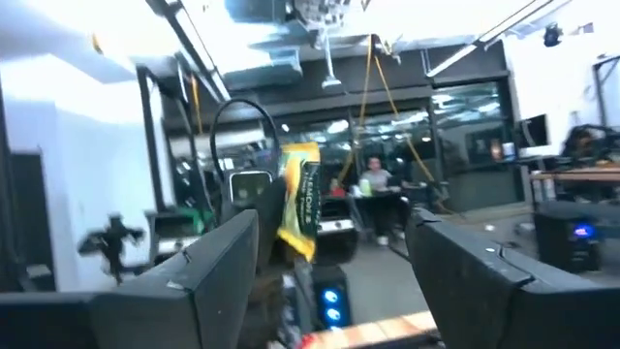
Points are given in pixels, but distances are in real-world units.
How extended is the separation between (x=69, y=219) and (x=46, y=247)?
64.7 centimetres

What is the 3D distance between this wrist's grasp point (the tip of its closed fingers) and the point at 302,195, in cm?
8.1

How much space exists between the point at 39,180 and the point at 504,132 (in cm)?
603.4

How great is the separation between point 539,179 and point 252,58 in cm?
379.8

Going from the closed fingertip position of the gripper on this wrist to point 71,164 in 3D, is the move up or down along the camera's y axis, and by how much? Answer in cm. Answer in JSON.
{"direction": "up", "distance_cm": 10.4}

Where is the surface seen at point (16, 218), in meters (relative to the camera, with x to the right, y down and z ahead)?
(-0.474, 0.076, 0.506)

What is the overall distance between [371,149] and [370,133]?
0.26m

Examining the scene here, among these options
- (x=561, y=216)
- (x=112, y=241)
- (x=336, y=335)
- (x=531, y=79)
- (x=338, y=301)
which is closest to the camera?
(x=336, y=335)

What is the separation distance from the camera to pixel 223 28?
3.40 m

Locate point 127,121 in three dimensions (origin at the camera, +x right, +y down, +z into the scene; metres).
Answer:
(-2.480, -0.692, 4.282)

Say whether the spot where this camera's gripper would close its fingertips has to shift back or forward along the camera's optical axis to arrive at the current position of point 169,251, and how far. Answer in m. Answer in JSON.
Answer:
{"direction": "forward", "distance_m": 0.126}

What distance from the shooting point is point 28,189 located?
2667 mm

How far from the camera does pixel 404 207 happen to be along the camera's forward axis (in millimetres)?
4654

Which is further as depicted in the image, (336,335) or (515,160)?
(515,160)

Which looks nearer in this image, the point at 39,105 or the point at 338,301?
the point at 338,301

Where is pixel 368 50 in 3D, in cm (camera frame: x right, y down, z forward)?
(97.1, -195.1, 504.9)

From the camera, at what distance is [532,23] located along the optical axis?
15.410 feet

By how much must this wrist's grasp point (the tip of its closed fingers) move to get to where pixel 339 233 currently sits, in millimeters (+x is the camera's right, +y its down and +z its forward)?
(18, 36, 174)

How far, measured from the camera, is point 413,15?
4019mm

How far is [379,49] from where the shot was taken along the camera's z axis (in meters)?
5.06

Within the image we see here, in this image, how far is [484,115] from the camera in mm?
5051

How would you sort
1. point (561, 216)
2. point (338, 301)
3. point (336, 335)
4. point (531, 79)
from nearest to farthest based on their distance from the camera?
point (336, 335) → point (338, 301) → point (561, 216) → point (531, 79)

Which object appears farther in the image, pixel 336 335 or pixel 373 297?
pixel 373 297

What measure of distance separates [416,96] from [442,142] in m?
0.84

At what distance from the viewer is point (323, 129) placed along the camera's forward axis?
5041 millimetres

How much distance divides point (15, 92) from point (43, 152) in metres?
0.62

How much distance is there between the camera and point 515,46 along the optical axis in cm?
502.0
